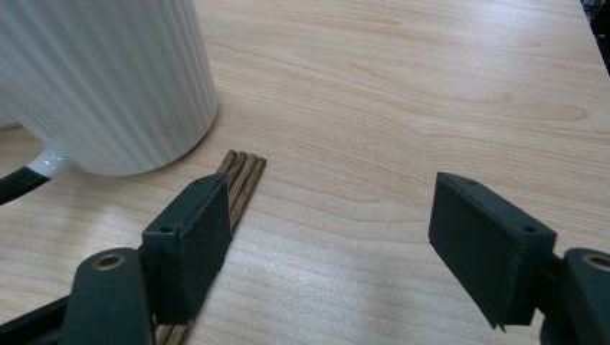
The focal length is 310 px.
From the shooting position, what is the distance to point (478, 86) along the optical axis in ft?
0.63

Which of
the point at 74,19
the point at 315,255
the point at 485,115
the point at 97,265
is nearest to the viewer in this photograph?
the point at 97,265

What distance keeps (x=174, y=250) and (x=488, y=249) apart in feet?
0.23

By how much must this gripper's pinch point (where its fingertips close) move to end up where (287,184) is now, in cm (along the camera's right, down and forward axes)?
(-1.7, 0.0, 4.1)

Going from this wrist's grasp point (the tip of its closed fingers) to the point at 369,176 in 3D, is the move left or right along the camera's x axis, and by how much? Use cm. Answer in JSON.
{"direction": "right", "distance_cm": 2.4}

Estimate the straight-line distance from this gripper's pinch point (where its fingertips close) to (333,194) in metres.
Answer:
0.04

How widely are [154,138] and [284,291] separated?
0.09 m

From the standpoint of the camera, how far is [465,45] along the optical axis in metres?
0.22

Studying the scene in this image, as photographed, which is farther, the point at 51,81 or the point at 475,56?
the point at 475,56

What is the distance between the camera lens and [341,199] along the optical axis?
0.15 metres

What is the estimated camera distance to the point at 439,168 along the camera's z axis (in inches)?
6.26

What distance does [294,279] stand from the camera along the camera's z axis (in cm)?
12.8

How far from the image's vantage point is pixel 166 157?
0.15 metres

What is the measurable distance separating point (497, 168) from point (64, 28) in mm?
186

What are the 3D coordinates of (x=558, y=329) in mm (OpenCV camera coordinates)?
(50, 31, 61)

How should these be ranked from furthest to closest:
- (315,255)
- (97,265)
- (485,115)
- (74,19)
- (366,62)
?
(366,62) → (485,115) → (315,255) → (74,19) → (97,265)

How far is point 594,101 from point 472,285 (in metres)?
0.19

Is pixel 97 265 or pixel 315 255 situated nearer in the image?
pixel 97 265

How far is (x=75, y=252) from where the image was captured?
0.439 ft

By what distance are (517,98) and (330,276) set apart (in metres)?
0.16

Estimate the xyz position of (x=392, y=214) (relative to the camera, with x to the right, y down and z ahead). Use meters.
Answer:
(0.041, 0.020, 0.145)

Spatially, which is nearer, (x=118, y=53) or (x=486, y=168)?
(x=118, y=53)

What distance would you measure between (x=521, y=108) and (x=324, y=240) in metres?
0.14

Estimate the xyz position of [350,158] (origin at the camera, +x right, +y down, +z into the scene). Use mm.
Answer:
(24, -7, 162)

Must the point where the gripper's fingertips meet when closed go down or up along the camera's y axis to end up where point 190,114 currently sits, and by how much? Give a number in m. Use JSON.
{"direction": "up", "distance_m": 0.033}

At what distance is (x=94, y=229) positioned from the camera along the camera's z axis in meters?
0.14

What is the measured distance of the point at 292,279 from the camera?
0.13 meters
